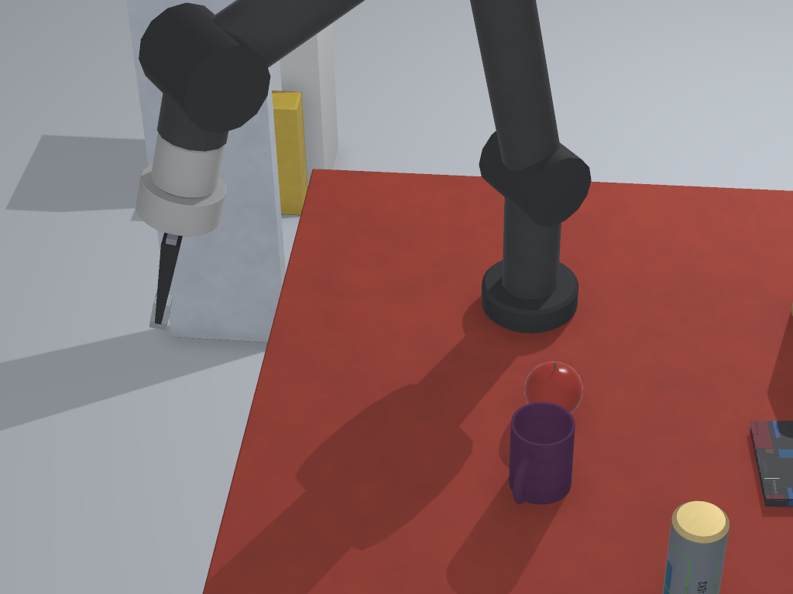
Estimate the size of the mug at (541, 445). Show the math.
Actual size ≈ 10.6 cm
Opposite edges: (540, 503), (543, 402)
Apparent size = √((543 - 540)² + (503 - 402)²) = 101 px
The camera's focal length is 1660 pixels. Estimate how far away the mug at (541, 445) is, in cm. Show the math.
Distance = focal length · actual size / apparent size = 1660 · 10.6 / 101 = 174.2 cm
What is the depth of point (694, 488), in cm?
175.5
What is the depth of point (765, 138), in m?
3.39
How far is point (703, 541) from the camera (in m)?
1.52
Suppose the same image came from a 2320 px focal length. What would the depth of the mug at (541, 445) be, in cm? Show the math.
Distance = focal length · actual size / apparent size = 2320 · 10.6 / 101 = 243.5 cm
